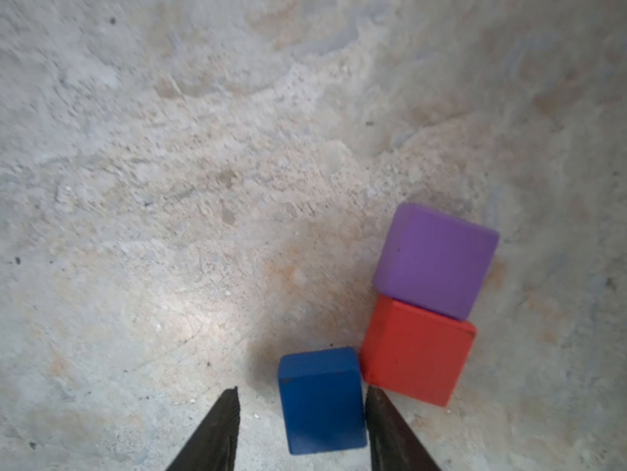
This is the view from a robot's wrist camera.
Seen from the camera, the red cube @ [417, 352] lies at a depth of 0.090 m.
Looking through the camera, the spot at pixel [588, 313] is about 0.105 m away.
Measured from the camera, the purple cube @ [434, 261] is 0.087 m away.
The blue cube @ [321, 401] has a depth from the camera of 0.091 m.
A straight line from the spot at pixel [414, 305] to the purple cube @ [434, 261] would be 0.015 m long.
The range from the camera to the spot at pixel [72, 267] is 0.100 m.
From where the picture was taken, the spot at pixel [220, 62] is about 0.095 m away.
